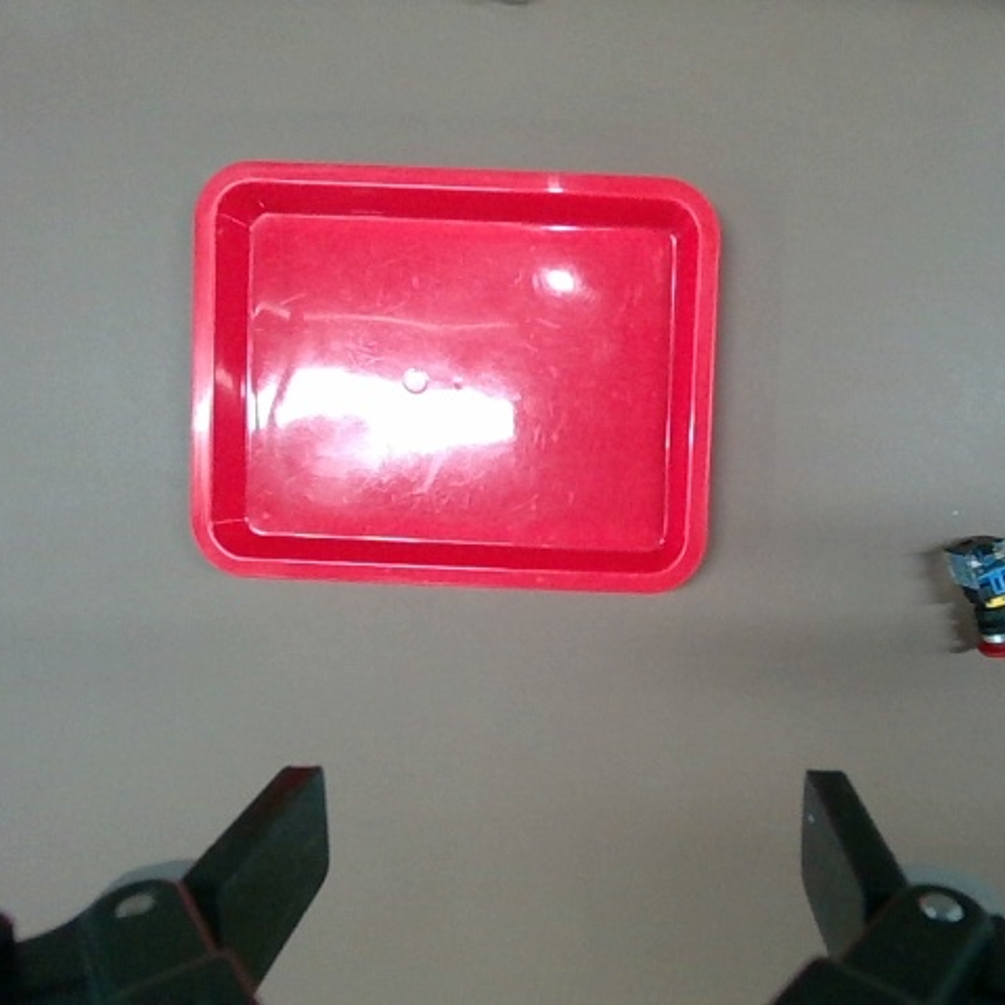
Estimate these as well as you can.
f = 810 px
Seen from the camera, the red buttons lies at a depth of 0.526 m.
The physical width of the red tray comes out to 0.333 m.
